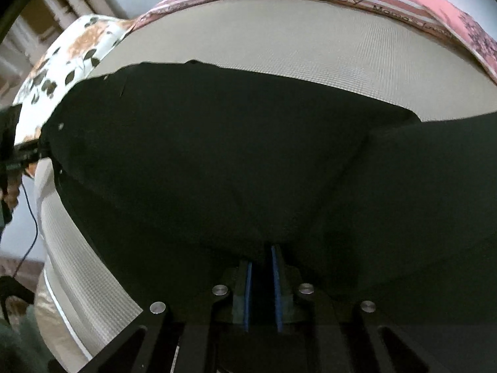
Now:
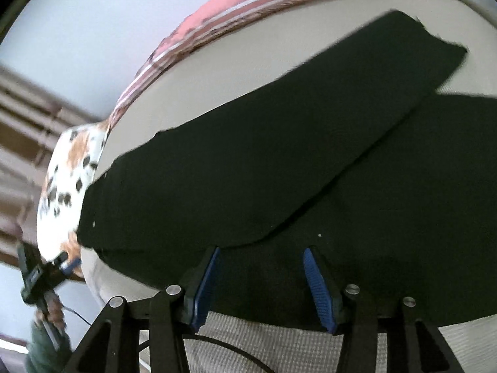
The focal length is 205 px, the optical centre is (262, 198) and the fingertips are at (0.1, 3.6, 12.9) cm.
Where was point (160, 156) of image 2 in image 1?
[185, 89]
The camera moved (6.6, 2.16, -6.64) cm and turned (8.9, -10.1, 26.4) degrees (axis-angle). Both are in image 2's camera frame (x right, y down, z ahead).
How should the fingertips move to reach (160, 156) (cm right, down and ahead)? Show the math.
Same point in image 1: (185, 89)
Lens distortion: large, but it mostly cancels out here
Without the rotation = (185, 89) rotated by (-8.9, 10.1, -26.4) degrees = (197, 163)
Parallax in x = 197 − 160 = 37 px
Pixels from centre = 197 − 262 = -65 px
Depth = (focal length × move right − pixels from centre × move ahead) ÷ parallax = (205 × 6.6 − (-65) × (-6.64)) ÷ 37 = (1353 − 431.6) ÷ 37 = 921.4 ÷ 37 = 24.9 cm
Right of the camera ≈ -13.9 cm
Down from the camera ≈ -5.7 cm
From the fingertips = (right, down, depth) − fingertips = (-13.9, -5.7, 24.9) − (0.1, 3.6, 12.9) = (-14.0, -9.3, 12.0) cm
Between the fingers? no
